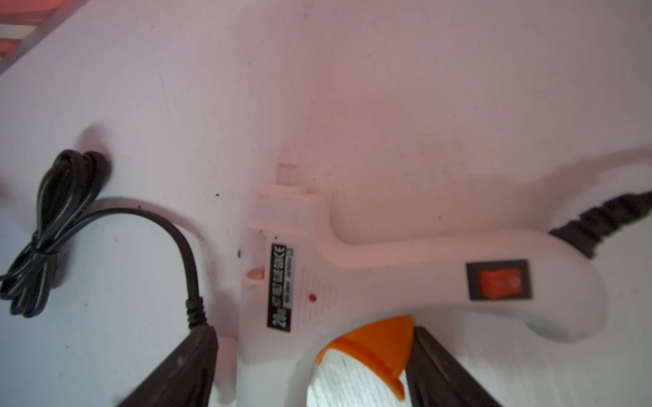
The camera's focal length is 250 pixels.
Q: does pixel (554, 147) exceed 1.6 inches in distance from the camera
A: Yes
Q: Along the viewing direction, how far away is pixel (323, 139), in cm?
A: Approximately 10.6 centimetres
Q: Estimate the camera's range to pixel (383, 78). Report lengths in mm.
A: Approximately 99 millimetres
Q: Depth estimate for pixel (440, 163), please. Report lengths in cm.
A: Approximately 9.7 centimetres
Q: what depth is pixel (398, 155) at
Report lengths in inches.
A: Approximately 3.9 inches
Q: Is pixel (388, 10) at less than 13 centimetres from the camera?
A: Yes
